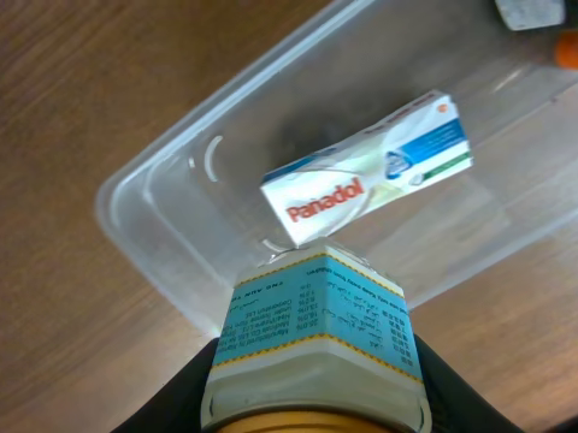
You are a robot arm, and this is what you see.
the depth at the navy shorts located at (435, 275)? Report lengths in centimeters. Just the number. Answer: not in the image
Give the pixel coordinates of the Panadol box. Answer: (366, 178)
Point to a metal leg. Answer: no metal leg in view
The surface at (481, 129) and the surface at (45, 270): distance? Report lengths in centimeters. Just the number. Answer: 33.5
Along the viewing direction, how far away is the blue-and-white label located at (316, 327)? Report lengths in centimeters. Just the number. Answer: 7.1
